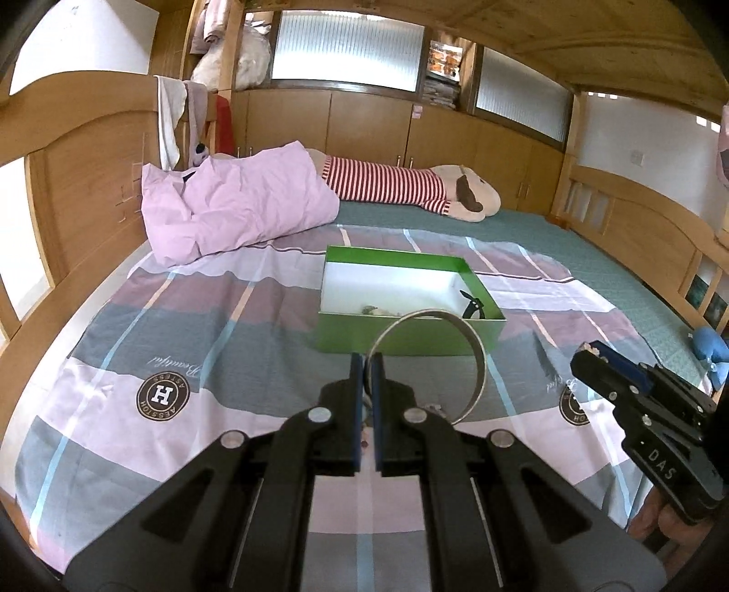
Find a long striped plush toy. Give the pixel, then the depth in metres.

column 410, row 185, 1.074 metres

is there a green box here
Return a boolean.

true

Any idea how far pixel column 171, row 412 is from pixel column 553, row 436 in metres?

0.491 metres

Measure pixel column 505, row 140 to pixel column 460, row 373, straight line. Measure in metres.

1.409 metres

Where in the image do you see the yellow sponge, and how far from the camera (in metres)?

not in view

